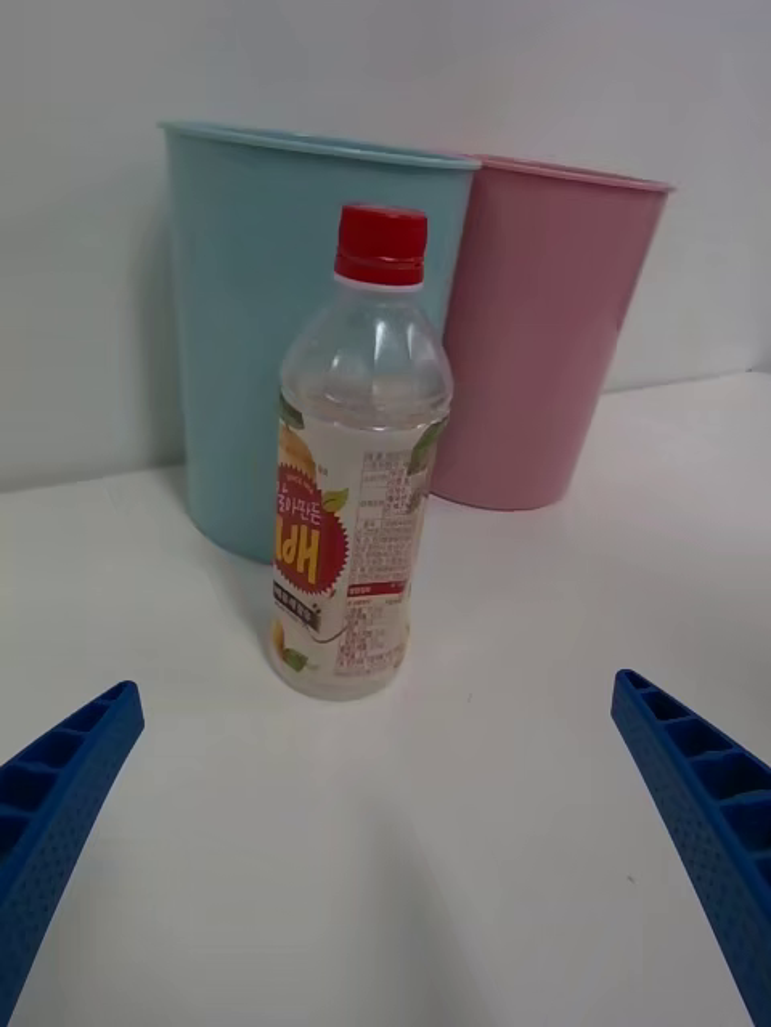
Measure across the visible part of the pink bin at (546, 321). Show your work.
True size ≈ 22.6 cm
Edge pixels: (511, 510), (573, 171)
Size in the image = sqrt((573 - 511)^2 + (510 - 171)^2) = 345 px
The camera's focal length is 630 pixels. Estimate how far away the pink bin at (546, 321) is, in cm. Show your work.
Depth = focal length * true size / size in the image = 630 * 22.6 / 345 = 41.3 cm
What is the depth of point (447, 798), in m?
0.26
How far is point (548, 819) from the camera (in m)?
0.25
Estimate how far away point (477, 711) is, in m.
0.30
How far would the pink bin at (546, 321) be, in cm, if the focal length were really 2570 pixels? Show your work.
Depth = focal length * true size / size in the image = 2570 * 22.6 / 345 = 168.4 cm
